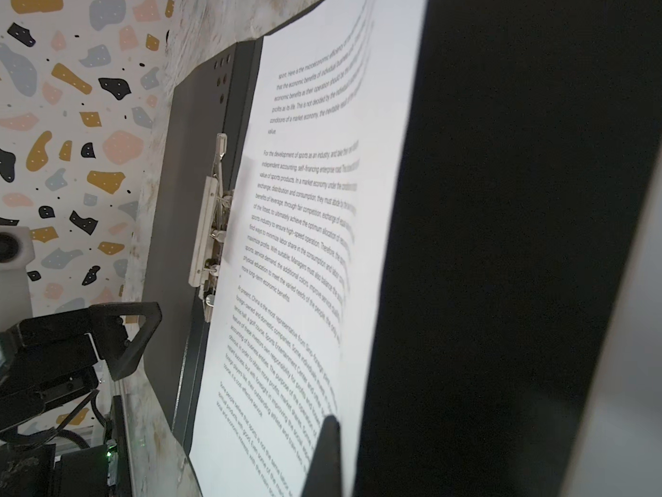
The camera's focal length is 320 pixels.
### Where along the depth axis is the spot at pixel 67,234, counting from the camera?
23 inches

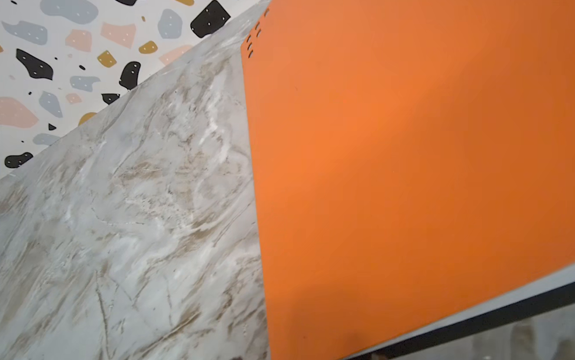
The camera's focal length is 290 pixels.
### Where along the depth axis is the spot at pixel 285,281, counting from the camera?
6 inches

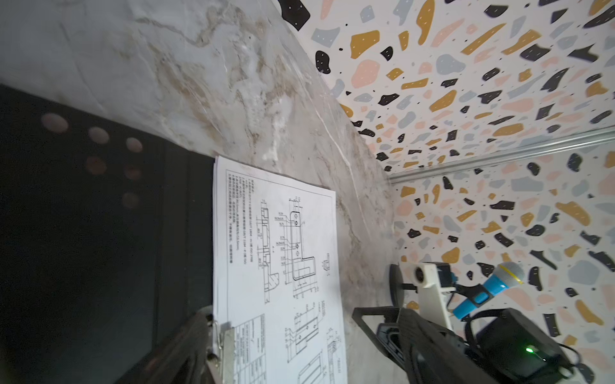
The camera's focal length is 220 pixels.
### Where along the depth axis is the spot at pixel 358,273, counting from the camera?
16 inches

